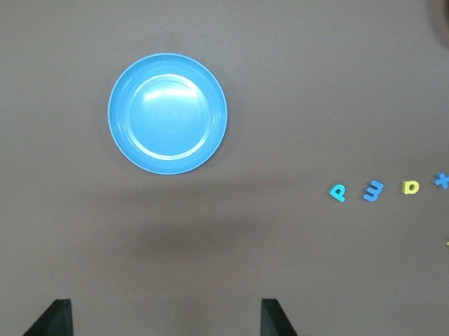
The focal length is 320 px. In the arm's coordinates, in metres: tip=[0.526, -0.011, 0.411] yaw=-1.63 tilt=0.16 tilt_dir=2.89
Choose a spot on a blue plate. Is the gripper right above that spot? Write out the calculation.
Blue plate: at (167, 106)
Where the gripper would land: (188, 164)
Gap right in the image ≈ -0.035 m
Gap up in the image ≈ 0.097 m
Image right, in the arm's axes = (cos(yaw), sin(yaw)) = (cos(-1.63), sin(-1.63)) = (-0.059, -0.998)
Image up, in the arm's axes = (-sin(yaw), cos(yaw)) = (0.998, -0.059)
Move = gap right × image right + gap up × image up = -0.035 × (-0.059, -0.998) + 0.097 × (0.998, -0.059) = (0.099, 0.029) m
New position = tip + move = (0.526, -0.011) + (0.099, 0.029) = (0.625, 0.018) m
Length of the move = √(0.099² + 0.029²) = 0.103 m
Lined up (within 0.02 m)? 0.103 ≥ 0.02, so no
